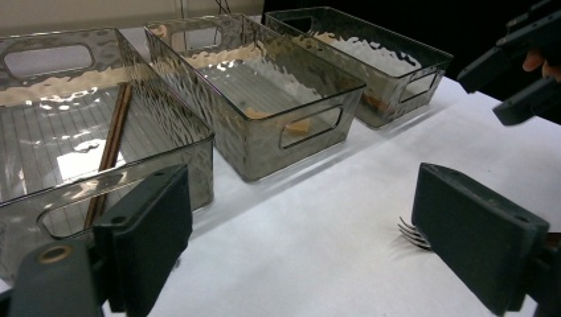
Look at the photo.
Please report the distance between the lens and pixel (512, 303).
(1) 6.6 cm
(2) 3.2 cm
1
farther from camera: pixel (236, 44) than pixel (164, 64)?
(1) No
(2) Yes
2
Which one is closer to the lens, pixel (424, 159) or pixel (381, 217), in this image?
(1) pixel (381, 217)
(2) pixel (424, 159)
1
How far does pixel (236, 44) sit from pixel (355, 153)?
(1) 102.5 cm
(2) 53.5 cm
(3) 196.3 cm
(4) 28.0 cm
4
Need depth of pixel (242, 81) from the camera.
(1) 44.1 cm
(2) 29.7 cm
1
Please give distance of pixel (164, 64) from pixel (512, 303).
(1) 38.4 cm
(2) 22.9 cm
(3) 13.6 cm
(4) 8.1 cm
1
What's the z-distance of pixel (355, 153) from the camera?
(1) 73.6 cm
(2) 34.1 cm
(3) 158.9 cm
2
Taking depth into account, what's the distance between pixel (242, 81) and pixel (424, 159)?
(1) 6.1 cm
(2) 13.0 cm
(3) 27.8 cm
3
